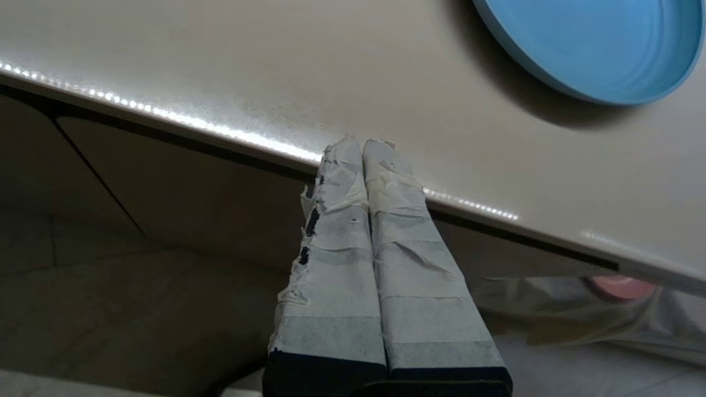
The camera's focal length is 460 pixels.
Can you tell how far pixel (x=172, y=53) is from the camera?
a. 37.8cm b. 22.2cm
b. 22.2cm
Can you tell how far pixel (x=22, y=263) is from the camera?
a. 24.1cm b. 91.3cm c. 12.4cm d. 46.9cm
b. 91.3cm
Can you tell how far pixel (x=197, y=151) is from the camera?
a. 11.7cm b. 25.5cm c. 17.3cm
b. 25.5cm
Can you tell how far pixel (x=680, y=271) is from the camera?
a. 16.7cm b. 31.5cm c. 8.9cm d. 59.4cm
b. 31.5cm
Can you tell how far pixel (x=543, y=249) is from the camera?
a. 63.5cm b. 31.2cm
b. 31.2cm
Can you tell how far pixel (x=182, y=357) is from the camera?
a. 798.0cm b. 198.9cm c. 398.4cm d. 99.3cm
d. 99.3cm
